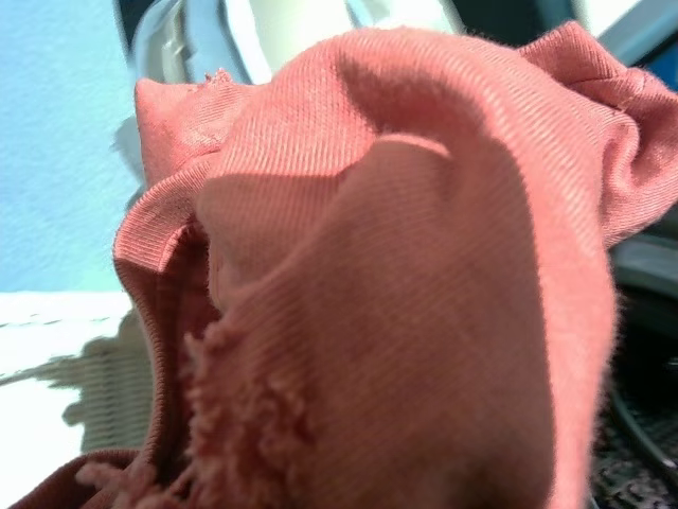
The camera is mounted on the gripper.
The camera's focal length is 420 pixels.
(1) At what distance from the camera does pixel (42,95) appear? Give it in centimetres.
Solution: The camera is 67.6 centimetres from pixel (42,95).
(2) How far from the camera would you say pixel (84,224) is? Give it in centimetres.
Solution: Around 64.0 centimetres.
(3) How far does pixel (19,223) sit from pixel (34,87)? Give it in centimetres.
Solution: It comes to 24.4 centimetres.
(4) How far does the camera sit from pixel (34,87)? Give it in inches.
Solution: I'd estimate 26.6 inches.
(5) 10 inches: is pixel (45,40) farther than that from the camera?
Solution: yes
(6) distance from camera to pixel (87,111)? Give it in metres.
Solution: Approximately 0.702 metres.
